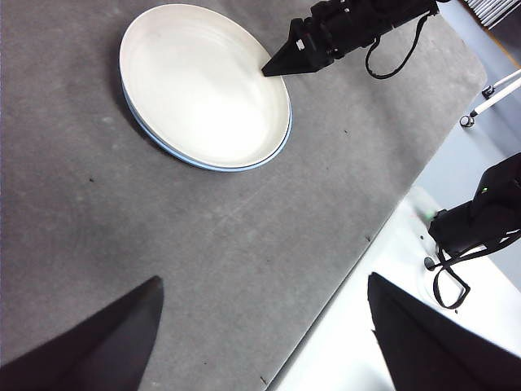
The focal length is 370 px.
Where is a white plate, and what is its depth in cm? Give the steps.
Position in the image: (199, 94)
Opposite edges: (135, 20), (272, 157)
Size in the image = √((272 - 135)² + (157 - 20)²) = 194 px
True size ≈ 21.1 cm
Depth = focal length × true size / size in the image = 370 × 21.1 / 194 = 40.2 cm
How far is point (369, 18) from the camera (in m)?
0.408
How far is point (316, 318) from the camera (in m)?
0.403
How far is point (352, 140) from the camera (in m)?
0.542
